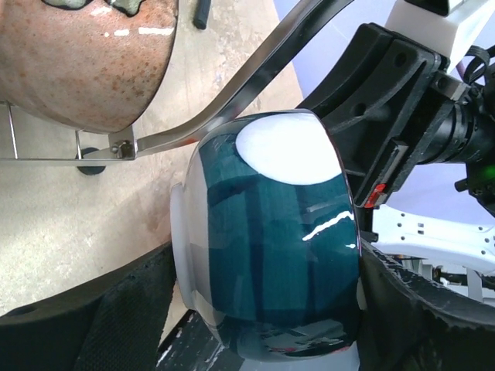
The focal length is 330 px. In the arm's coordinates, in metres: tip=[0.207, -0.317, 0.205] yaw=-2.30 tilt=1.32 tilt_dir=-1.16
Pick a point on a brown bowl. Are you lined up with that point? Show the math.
Brown bowl: pixel (74, 54)
Going straight down, the gripper lands at: (44, 254)
Offset right in the picture ≈ -0.063 m (as if seen from straight overhead; perspective puts the point's pixel right of the landing spot)
Offset up in the picture ≈ 0.082 m
Picture right, in the arm's axes = (cos(yaw), sin(yaw)) = (cos(-2.30), sin(-2.30)) = (-0.666, -0.746)
Picture up, in the arm's axes = (-sin(yaw), cos(yaw)) = (0.746, -0.666)
Move = offset right × picture right + offset up × picture up = -0.063 × (-0.666, -0.746) + 0.082 × (0.746, -0.666) = (0.103, -0.008) m
Target = tip + move = (0.207, -0.317) + (0.103, -0.008) = (0.310, -0.325) m
Length of the move = √(0.103² + (-0.008)²) = 0.103 m
Lined up (within 0.02 m)? 0.103 ≥ 0.02, so no
